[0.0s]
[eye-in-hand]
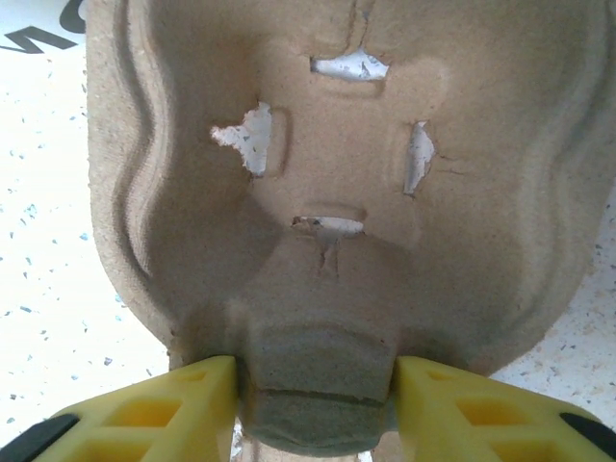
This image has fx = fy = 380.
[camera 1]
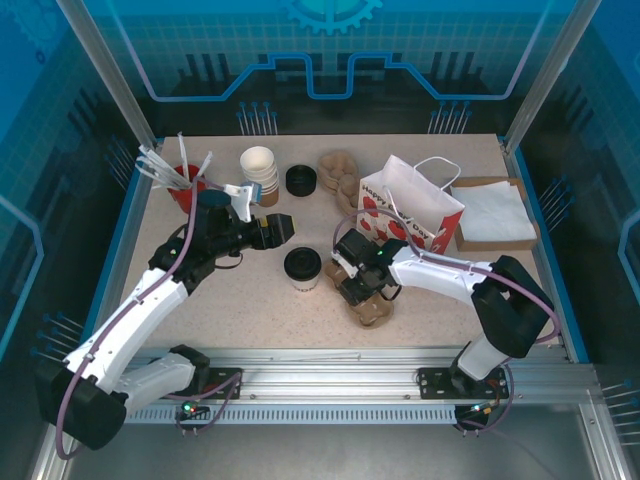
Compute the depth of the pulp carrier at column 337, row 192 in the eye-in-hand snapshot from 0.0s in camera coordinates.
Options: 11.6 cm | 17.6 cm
11.6 cm
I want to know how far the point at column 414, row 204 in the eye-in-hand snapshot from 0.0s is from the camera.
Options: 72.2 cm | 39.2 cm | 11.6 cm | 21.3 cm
11.6 cm
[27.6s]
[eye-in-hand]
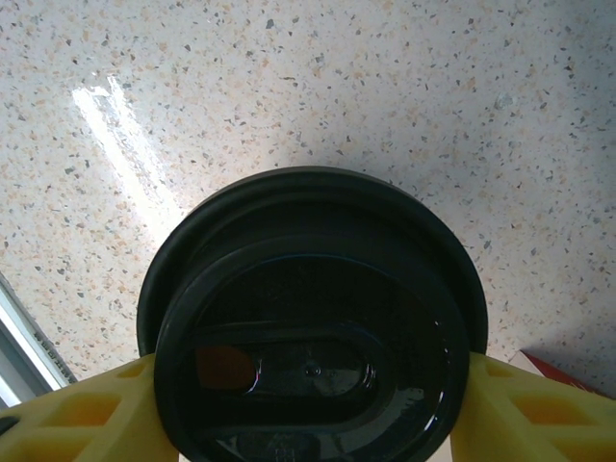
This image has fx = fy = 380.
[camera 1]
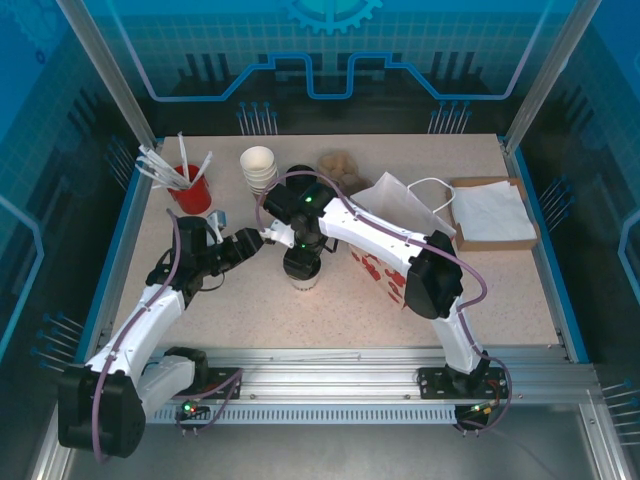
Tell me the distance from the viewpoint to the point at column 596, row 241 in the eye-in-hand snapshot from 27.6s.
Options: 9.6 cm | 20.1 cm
20.1 cm
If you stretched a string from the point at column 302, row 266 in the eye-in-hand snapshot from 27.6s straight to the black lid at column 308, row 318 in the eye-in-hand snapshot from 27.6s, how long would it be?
1.2 cm
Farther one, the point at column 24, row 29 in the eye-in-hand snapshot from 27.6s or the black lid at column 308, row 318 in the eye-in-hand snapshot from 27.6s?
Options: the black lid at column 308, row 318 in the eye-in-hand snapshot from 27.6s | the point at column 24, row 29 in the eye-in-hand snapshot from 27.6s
the point at column 24, row 29 in the eye-in-hand snapshot from 27.6s
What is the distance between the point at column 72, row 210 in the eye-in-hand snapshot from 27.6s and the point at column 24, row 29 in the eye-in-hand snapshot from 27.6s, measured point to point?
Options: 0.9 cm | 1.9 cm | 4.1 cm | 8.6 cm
8.6 cm
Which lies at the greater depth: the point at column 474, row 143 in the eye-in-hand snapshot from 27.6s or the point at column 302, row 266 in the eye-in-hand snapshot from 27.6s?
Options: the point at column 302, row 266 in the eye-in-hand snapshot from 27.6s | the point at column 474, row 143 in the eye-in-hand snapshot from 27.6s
the point at column 474, row 143 in the eye-in-hand snapshot from 27.6s
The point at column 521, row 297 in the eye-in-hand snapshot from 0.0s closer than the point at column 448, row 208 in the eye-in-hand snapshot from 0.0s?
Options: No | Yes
Yes
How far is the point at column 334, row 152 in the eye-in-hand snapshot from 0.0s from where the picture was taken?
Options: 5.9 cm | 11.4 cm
11.4 cm
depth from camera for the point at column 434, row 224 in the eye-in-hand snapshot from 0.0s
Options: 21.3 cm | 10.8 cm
10.8 cm
